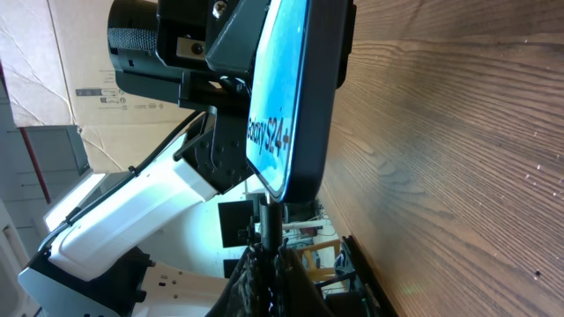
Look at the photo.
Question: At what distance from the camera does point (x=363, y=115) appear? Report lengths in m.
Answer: Seen from the camera, point (x=363, y=115) lies at a depth of 0.477 m.

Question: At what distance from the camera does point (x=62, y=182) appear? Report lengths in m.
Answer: Seen from the camera, point (x=62, y=182) lies at a depth of 3.631 m.

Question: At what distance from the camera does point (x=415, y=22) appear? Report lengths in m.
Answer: Seen from the camera, point (x=415, y=22) lies at a depth of 0.320 m.

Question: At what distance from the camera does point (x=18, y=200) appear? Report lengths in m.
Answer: Seen from the camera, point (x=18, y=200) lies at a depth of 3.284 m.

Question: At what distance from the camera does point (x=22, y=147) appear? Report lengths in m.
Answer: Seen from the camera, point (x=22, y=147) lies at a depth of 3.206 m.

